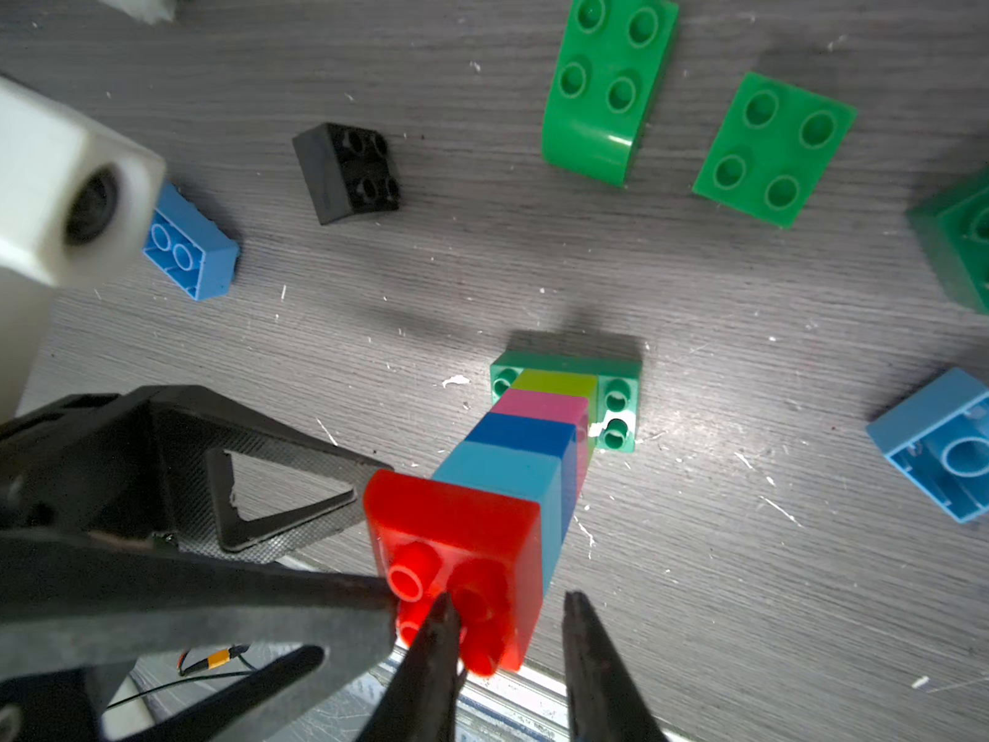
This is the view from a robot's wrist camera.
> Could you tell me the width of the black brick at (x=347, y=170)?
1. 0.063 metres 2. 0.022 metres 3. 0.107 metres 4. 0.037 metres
4
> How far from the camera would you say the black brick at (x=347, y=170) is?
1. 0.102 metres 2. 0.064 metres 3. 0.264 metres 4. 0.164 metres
4
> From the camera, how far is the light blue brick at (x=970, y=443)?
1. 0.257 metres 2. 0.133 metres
2
